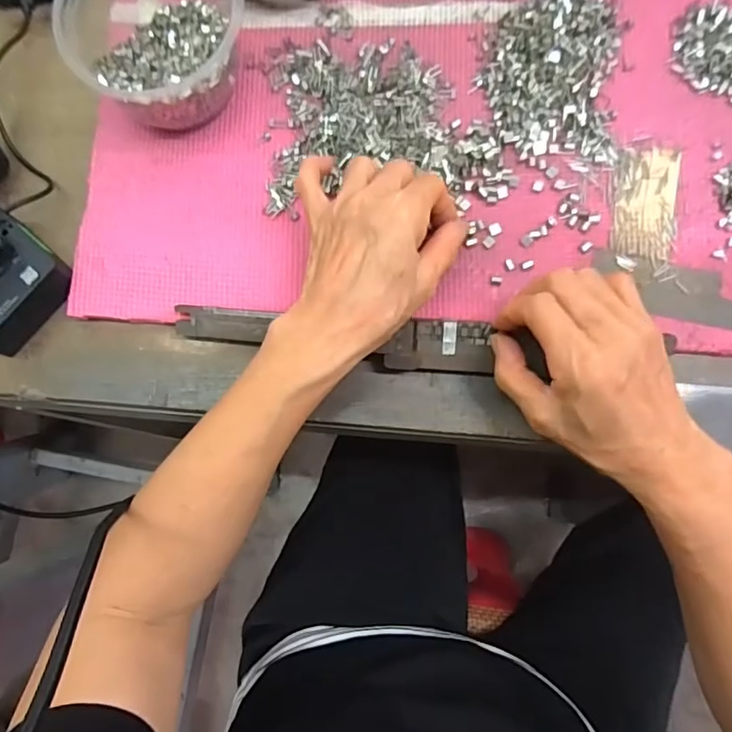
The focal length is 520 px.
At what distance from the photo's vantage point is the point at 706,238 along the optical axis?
360 millimetres

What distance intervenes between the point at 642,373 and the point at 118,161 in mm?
359

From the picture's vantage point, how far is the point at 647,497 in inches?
11.08

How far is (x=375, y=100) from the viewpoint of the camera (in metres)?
0.381

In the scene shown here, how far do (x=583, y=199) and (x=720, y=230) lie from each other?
3.39 inches

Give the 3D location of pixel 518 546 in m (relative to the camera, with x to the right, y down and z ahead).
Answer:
(0.291, 0.353, 0.998)

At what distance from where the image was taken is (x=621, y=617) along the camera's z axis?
48.2cm

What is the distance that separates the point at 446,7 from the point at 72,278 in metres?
0.322

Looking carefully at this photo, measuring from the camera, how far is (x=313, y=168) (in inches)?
12.97

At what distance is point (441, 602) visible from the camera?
1.632ft

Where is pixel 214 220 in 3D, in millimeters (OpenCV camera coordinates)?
(-107, -100, 373)

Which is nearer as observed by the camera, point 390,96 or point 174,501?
point 174,501

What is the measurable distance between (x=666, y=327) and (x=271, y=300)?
0.256 meters

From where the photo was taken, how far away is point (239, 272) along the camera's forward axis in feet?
1.198

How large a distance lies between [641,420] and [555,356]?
5.4cm

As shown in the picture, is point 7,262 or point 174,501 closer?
point 174,501

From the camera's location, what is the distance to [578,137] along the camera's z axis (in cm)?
37.5

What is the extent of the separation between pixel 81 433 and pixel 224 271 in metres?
0.898

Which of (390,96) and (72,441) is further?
(72,441)

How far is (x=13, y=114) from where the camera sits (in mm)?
397

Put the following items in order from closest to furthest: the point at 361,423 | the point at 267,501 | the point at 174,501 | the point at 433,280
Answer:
the point at 174,501 < the point at 433,280 < the point at 361,423 < the point at 267,501

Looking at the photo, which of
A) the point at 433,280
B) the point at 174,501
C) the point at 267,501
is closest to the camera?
the point at 174,501

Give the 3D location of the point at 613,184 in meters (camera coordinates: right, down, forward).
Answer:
(0.160, -0.116, 0.370)
